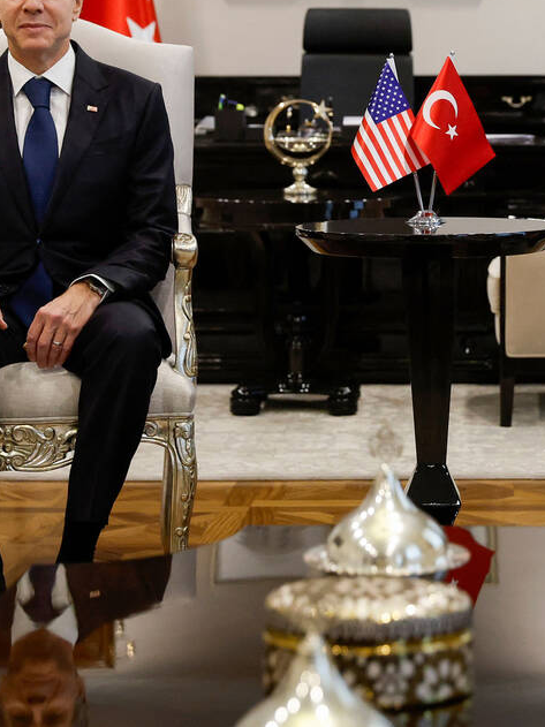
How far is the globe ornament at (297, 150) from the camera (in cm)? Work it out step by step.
Edges: (298, 98), (298, 202)
Physical span ≈ 32.8 cm
Span in pixels = 202 − 98 = 104 px
Focal length ≈ 1390 px
Depth = focal length × physical span / span in pixels = 1390 × 32.8 / 104 = 438.4 cm
